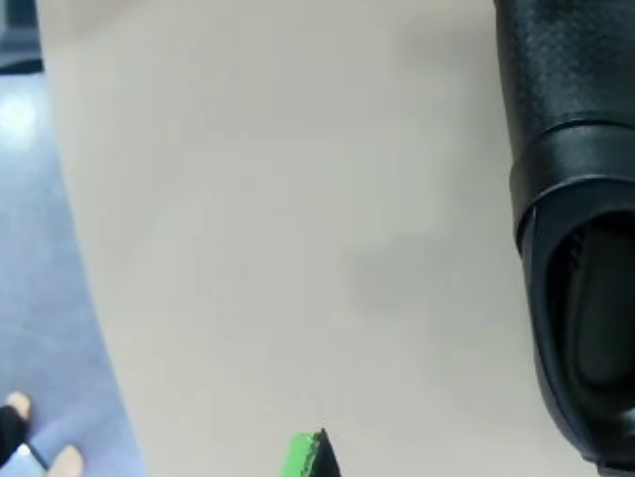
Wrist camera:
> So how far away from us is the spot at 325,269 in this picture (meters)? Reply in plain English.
The depth of the spot at 325,269 is 0.355 m.
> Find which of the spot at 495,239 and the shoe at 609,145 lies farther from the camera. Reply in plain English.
Between the spot at 495,239 and the shoe at 609,145, the one lying at greater depth is the spot at 495,239.
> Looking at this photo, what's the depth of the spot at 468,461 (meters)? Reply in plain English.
Relative to the camera, the spot at 468,461 sits at a depth of 0.363 m.
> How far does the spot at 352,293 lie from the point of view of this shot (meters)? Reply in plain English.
From the viewpoint of this photo, the spot at 352,293 is 0.354 m away.
